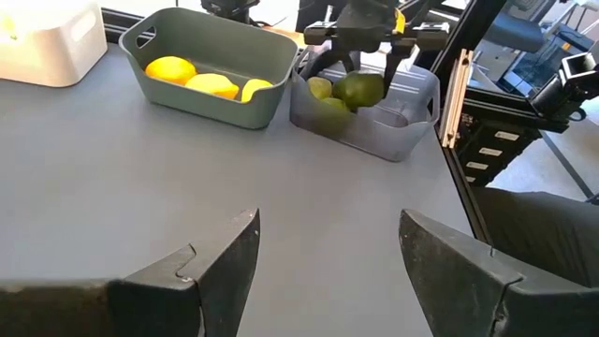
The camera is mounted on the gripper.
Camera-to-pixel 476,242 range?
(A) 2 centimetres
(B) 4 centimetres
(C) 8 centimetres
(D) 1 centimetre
C
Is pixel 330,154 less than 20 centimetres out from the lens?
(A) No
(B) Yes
A
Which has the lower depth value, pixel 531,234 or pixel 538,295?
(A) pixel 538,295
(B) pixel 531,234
A
